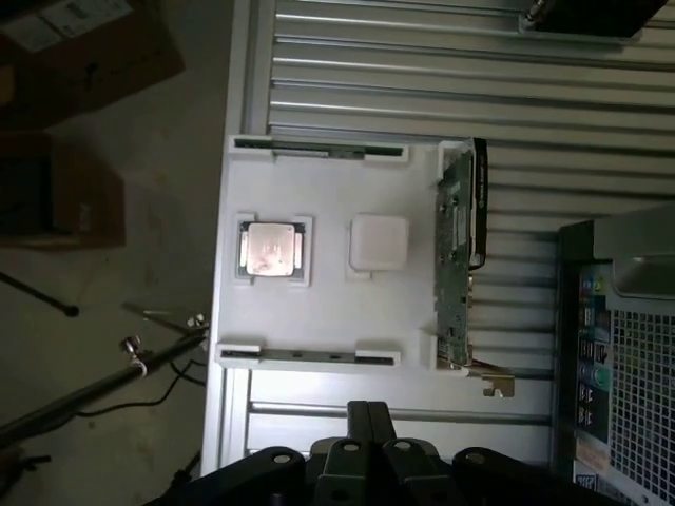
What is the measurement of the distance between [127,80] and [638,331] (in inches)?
52.36

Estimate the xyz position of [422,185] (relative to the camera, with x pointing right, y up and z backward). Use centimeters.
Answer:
(7.3, 6.2, -35.2)

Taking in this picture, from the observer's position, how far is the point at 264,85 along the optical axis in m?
0.361

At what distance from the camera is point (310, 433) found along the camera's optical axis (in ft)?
1.146

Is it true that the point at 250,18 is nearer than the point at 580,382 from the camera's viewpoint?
No

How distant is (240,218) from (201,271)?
0.913 meters

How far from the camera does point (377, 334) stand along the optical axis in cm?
34.4

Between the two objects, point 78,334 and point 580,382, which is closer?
point 580,382

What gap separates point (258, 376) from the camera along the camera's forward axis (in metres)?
0.350

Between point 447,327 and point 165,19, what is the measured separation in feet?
4.473

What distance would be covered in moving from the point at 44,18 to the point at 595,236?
1.137 m

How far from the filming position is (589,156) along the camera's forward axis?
36.3 cm

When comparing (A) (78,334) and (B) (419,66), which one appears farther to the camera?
(A) (78,334)

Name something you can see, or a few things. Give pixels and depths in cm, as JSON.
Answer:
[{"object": "white parts holder", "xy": [327, 306], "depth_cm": 34.4}, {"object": "upright green expansion card", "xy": [459, 253], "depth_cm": 28.9}, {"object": "white square block", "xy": [378, 242], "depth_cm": 20.6}, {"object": "processor chip", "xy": [272, 251], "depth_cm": 33.4}]

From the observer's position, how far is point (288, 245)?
0.335 metres

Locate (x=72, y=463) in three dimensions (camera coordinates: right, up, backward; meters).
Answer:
(-0.756, -0.588, -1.173)

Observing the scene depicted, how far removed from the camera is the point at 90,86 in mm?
1149

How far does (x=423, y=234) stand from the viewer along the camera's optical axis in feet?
1.143
